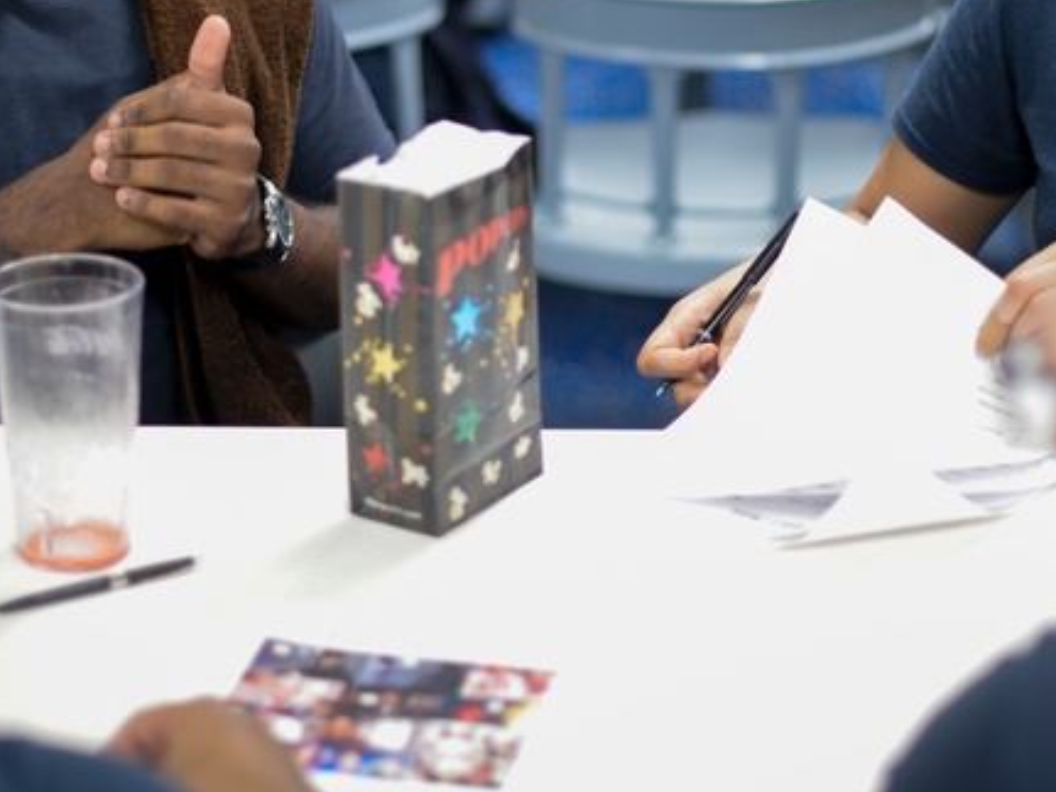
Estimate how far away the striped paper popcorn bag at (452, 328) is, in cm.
166.2
